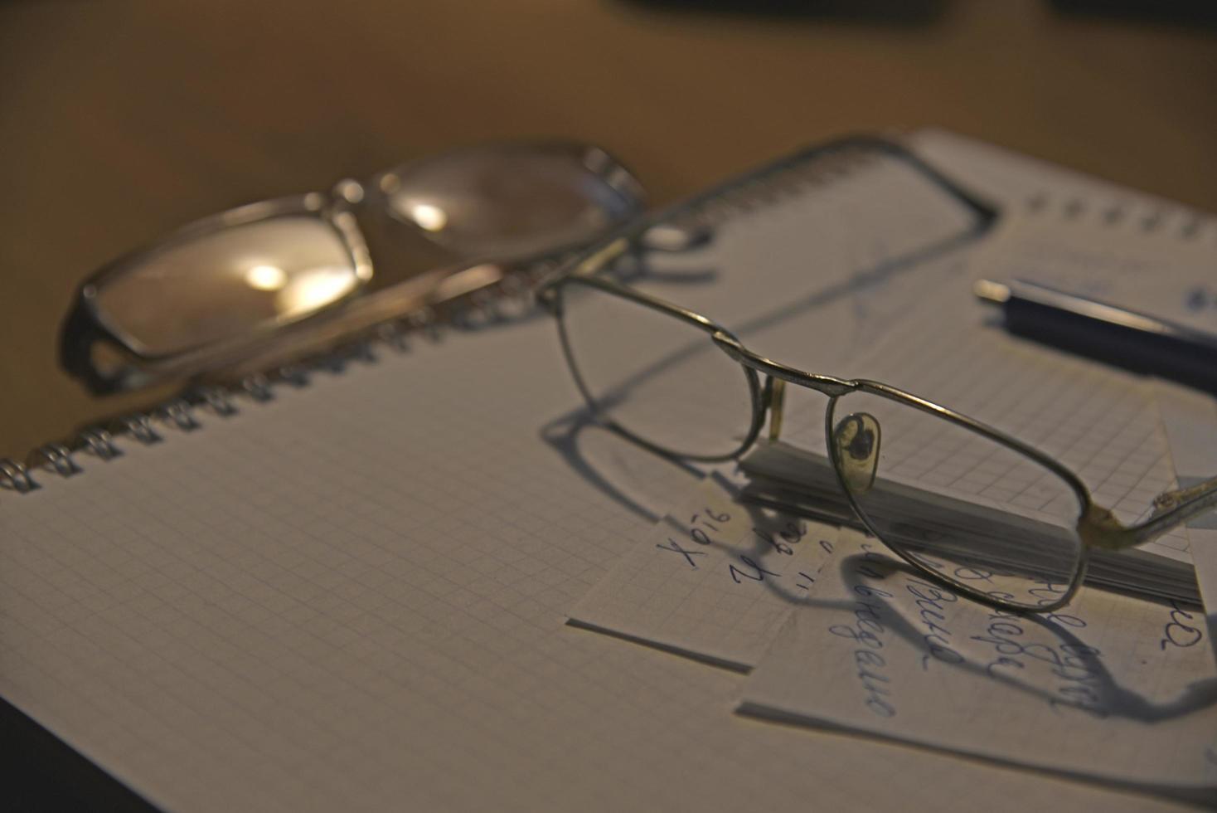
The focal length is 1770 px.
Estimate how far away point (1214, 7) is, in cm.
56.8
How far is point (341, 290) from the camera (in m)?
0.385
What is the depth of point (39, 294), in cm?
39.9
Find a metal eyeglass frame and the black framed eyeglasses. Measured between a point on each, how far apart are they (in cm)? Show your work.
Metal eyeglass frame: pixel (327, 317), depth ~ 38.1 cm
Black framed eyeglasses: pixel (332, 265), depth ~ 39.0 cm
Difference across the image ~ 1.2 cm
Depth difference = 39.0 - 38.1 = 0.9 cm
Straight-line distance = sqrt(difference across the image**2 + depth difference**2) = sqrt(1.2**2 + 0.9**2) = 1.5 cm
